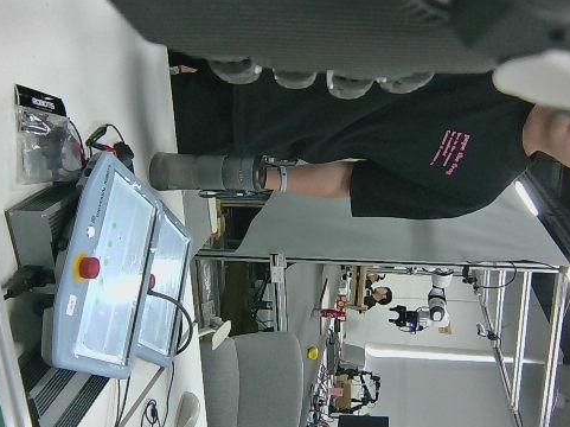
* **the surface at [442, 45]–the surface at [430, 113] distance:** 99.1 cm
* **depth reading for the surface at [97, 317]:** 78.8 cm
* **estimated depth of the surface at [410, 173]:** 108.3 cm
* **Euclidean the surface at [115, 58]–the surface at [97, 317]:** 45.5 cm
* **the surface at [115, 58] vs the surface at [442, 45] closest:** the surface at [442, 45]
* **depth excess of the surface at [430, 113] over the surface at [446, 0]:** 95.5 cm
